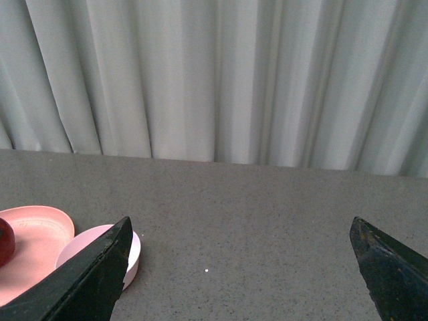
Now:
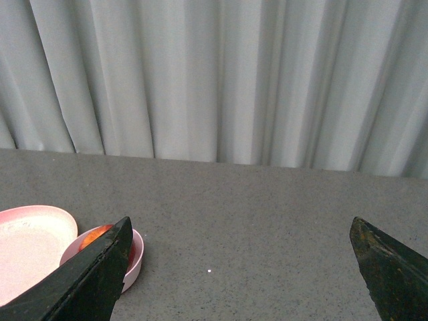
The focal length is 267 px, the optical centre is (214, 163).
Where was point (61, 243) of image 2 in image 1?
[57, 244]
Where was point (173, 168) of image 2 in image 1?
[171, 168]
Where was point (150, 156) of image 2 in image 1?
[148, 156]
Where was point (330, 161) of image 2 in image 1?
[327, 160]
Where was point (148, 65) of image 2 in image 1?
[145, 64]
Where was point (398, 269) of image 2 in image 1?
on the gripper
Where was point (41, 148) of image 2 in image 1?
[38, 148]
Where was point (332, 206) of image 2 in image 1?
[329, 206]
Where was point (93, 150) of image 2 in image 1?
[90, 151]
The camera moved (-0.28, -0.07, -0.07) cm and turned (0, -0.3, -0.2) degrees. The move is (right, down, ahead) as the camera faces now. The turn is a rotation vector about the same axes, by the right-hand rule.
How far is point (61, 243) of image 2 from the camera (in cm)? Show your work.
Same point in image 1: (57, 244)
Lens distortion: small
Without the rotation = (57, 244) rotated by (0, 0.3, 0.2) degrees = (59, 243)
Shift in x = 59 − 61 = -2 px, too small to triangulate
Depth ≈ 47.6 cm
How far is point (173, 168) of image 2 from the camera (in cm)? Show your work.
Same point in image 1: (171, 168)
Lens distortion: small
Without the rotation = (171, 168) rotated by (0, 0.3, 0.2) degrees = (172, 168)
Shift in x = 172 − 173 = -1 px, too small to triangulate
Depth ≈ 70.3 cm
